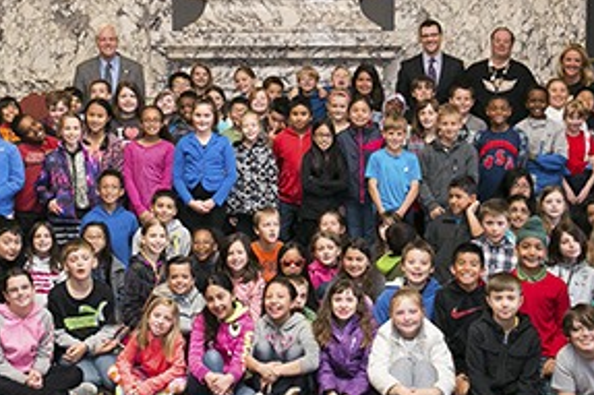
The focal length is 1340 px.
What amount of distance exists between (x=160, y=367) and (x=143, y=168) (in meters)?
2.13

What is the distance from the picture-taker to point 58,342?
8.01 m

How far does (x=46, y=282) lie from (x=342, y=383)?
2.13m

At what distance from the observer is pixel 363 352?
7.51m

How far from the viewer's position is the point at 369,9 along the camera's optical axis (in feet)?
43.5

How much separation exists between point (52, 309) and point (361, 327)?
76.7 inches

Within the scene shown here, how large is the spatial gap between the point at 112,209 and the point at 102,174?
0.82 ft

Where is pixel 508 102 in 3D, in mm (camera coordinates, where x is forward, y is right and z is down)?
(9972, 1565, -708)

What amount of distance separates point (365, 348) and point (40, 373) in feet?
6.21

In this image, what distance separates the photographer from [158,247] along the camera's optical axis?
846 cm

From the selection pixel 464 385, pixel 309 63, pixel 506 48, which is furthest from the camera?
pixel 309 63

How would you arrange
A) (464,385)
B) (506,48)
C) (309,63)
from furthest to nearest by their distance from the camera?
(309,63) → (506,48) → (464,385)

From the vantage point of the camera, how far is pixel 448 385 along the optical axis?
7.19 metres

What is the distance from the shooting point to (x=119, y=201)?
9196 mm

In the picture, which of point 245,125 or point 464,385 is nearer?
point 464,385

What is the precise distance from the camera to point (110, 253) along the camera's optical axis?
8.57 m

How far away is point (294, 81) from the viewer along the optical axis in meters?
13.1

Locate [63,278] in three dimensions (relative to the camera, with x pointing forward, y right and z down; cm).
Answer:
(833, -146, 51)

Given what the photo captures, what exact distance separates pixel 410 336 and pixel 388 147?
232 centimetres

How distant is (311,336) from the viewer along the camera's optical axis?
7653 millimetres

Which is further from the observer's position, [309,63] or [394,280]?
[309,63]

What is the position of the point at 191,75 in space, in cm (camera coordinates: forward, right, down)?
(1112, -88, -102)

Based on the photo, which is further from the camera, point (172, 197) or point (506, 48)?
point (506, 48)
